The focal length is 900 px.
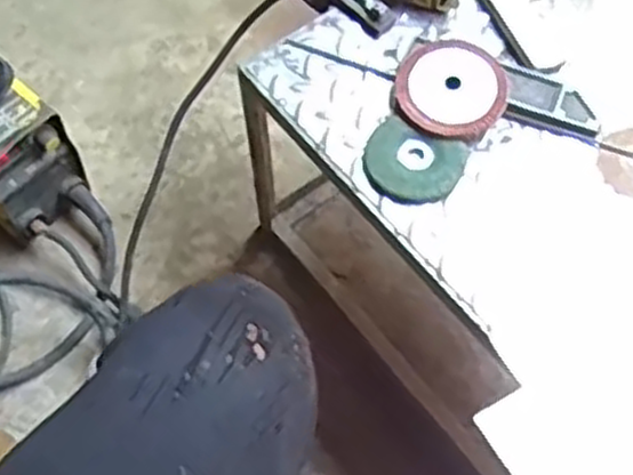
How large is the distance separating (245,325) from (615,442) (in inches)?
13.21

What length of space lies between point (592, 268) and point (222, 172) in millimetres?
537

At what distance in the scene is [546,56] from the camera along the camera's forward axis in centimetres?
81.1

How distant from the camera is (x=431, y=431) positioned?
93.7cm

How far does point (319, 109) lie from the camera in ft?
2.592

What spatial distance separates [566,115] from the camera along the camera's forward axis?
30.50 inches

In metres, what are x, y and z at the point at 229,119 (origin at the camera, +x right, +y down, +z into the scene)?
(-0.112, -0.152, 1.158)

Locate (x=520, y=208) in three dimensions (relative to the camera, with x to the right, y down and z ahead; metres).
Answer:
(0.172, -0.024, 0.747)

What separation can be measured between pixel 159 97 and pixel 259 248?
0.902 feet

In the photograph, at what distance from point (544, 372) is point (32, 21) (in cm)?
90.5

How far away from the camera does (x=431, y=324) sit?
100.2 cm

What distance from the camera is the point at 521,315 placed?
70.0 cm

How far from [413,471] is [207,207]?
0.402 m

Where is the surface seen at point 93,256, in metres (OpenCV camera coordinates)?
(-0.257, 0.021, 1.052)

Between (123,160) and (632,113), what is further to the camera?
(123,160)

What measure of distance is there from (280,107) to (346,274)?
0.298m

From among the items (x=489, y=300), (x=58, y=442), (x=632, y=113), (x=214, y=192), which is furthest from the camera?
(x=214, y=192)

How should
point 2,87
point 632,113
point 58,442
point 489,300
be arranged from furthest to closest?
point 2,87
point 632,113
point 489,300
point 58,442

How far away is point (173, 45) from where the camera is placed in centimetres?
121.4

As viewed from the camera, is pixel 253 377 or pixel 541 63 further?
pixel 541 63

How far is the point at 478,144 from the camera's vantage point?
2.510ft

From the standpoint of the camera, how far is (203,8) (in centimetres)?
122.0
